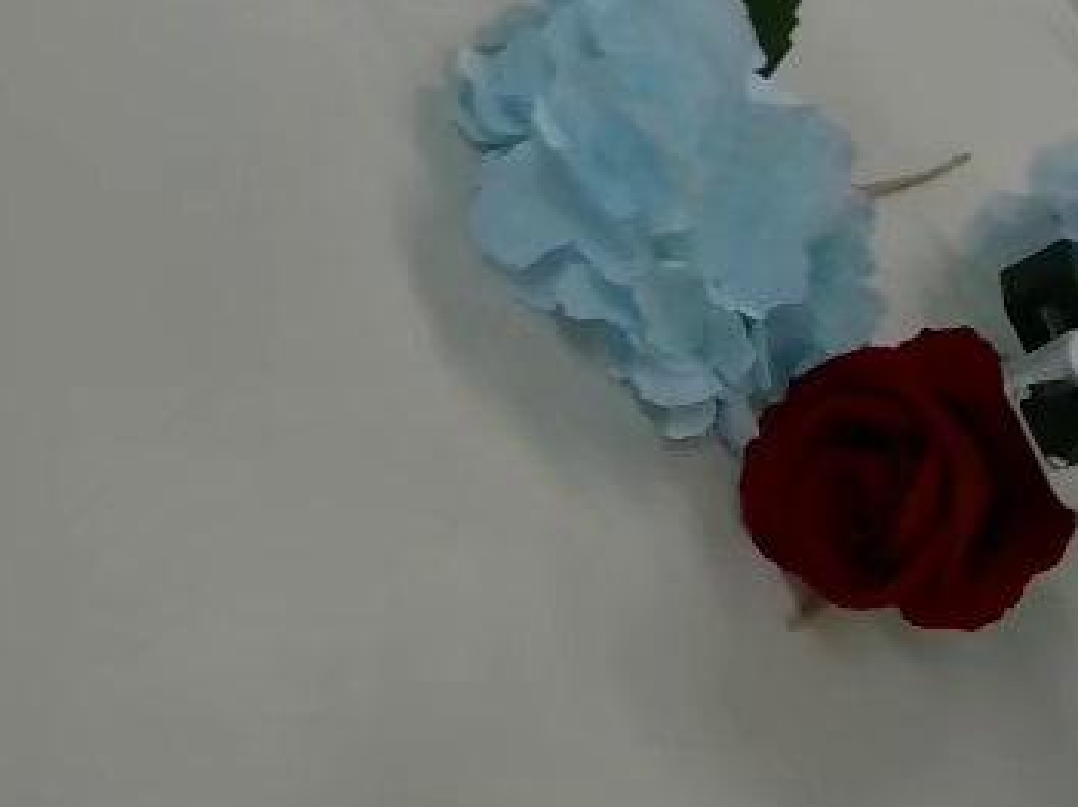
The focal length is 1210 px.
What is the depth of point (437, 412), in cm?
33.3
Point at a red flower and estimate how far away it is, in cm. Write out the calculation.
Position in the image: (922, 480)
Edges: (832, 359), (961, 627)
Apparent span = √((961 - 832)² + (627 - 359)²) = 297 px
True span ≈ 8.8 cm
Depth = focal length · true span / apparent span = 1210 · 8.8 / 297 = 35.9 cm
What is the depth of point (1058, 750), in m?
0.406
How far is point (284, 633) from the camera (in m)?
0.284
